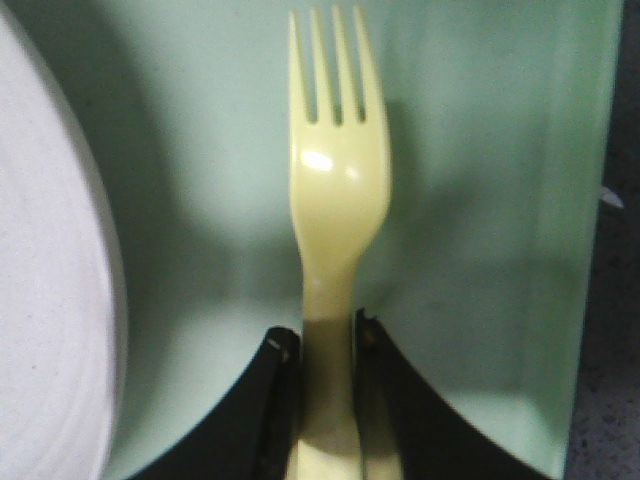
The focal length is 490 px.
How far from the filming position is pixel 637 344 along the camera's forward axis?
133mm

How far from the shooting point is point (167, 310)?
14.6 cm

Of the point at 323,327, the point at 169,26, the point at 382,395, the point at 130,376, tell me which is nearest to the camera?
the point at 382,395

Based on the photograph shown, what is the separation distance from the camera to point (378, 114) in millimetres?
111

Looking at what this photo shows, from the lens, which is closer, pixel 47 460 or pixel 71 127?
pixel 71 127

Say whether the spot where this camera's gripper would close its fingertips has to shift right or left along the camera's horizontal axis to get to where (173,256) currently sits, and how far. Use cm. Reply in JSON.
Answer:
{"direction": "left", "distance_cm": 4.4}

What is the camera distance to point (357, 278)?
137mm

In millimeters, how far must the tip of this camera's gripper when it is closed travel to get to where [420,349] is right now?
34

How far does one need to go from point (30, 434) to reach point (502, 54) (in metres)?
0.177

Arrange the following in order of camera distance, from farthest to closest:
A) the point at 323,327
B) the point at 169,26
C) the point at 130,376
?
the point at 130,376, the point at 169,26, the point at 323,327

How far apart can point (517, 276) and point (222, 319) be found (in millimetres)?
83

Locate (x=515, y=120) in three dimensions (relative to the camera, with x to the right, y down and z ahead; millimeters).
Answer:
(49, -27, 123)

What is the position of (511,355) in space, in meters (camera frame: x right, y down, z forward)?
(0.053, 0.035, 0.135)

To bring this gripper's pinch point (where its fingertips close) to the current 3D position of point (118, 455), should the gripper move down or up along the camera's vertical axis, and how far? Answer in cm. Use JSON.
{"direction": "down", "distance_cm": 4.1}

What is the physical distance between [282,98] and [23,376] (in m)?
0.117

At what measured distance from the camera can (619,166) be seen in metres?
0.124

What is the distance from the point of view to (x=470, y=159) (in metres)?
0.127

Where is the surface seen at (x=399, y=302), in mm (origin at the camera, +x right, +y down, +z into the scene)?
(23, 21, 136)

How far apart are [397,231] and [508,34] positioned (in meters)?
0.055

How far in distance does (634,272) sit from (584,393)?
0.118 ft

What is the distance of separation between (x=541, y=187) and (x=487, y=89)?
2.8cm

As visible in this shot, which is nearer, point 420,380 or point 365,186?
point 420,380

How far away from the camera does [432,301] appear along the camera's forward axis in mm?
135

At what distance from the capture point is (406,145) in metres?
0.128

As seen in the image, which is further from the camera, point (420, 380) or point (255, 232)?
point (255, 232)

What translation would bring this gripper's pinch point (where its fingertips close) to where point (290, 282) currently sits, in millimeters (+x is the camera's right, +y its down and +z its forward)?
(-10, -17, 23)

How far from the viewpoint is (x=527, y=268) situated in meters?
0.130
